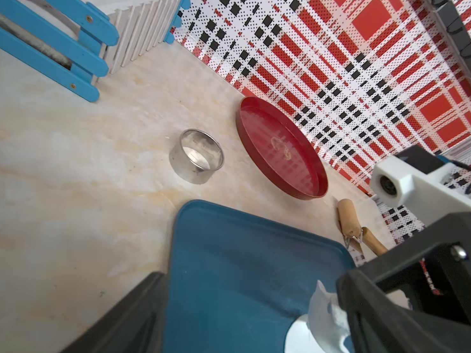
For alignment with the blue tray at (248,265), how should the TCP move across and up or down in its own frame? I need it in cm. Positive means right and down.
(-0.5, 14.2)
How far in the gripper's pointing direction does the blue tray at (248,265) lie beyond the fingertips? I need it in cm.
12.5
